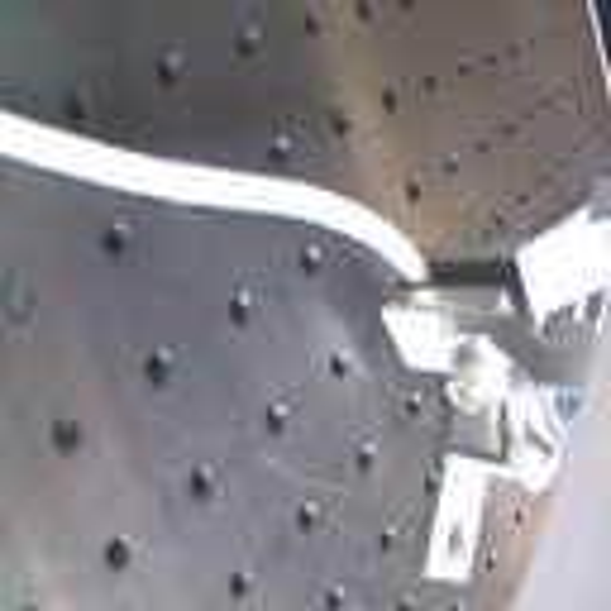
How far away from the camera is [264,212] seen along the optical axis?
0.446 ft

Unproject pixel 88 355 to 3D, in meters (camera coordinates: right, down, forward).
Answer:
(-0.049, 0.009, 0.107)

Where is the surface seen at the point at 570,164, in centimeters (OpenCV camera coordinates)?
(15.3, -5.9, 25.4)

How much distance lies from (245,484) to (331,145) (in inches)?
3.12

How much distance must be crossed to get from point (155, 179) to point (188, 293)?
0.089 feet

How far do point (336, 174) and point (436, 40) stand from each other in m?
0.07

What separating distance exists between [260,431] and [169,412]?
2.6 cm

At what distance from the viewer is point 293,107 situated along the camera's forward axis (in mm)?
143

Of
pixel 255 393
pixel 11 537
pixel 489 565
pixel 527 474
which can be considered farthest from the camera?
pixel 489 565

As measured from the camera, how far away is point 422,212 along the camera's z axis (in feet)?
0.57

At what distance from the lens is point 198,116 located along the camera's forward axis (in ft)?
0.41

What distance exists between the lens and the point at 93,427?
0.353 ft

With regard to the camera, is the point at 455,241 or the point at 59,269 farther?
the point at 455,241

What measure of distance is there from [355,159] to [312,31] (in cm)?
3.4

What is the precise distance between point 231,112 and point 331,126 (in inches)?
1.38

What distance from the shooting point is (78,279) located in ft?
0.35

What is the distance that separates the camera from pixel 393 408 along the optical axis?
0.536 ft

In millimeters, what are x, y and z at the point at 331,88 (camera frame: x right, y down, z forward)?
(10, -51, 151)

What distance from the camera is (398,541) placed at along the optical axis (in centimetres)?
16.4

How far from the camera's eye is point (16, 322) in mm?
98

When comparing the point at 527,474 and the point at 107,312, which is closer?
the point at 107,312

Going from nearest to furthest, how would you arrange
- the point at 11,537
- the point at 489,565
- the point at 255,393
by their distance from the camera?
1. the point at 11,537
2. the point at 255,393
3. the point at 489,565

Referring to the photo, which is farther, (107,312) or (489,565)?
(489,565)
